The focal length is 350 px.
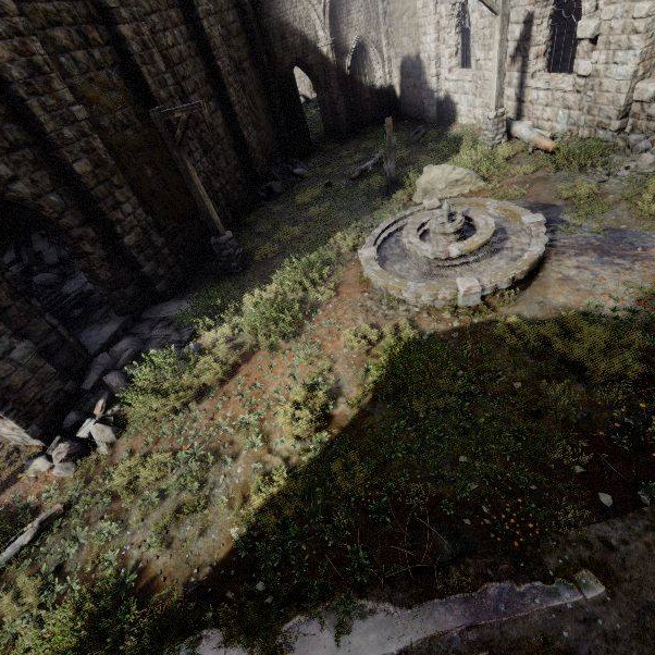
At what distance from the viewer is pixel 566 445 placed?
187 inches

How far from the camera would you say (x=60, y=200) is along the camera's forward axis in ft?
27.9

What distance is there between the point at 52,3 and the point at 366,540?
13.5m

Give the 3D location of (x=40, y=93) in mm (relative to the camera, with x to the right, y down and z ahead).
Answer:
(-6419, -5236, 7817)

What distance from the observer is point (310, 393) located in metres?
6.54

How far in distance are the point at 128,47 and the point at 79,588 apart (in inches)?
522

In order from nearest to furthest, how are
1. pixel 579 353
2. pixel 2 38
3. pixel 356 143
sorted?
pixel 579 353
pixel 2 38
pixel 356 143

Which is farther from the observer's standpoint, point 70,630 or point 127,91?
point 127,91

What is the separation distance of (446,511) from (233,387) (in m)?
4.68

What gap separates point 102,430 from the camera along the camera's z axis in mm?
7193

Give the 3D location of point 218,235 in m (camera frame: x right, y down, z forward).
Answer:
(-3.46, -2.89, 11.01)

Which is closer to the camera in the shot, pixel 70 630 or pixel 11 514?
pixel 70 630

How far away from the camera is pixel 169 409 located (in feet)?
23.6

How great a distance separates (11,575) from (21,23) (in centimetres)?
1084

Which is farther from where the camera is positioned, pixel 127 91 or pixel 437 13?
pixel 437 13

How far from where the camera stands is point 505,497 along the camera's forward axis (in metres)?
4.53

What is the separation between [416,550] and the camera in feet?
14.4

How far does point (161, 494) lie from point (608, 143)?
1511 cm

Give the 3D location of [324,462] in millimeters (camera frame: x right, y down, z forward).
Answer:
(-46, 2138, 5452)

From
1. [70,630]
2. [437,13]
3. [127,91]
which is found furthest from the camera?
[437,13]

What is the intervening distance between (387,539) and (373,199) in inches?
446

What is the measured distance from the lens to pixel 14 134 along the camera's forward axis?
764 cm

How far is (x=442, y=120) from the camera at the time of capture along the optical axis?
1833 cm
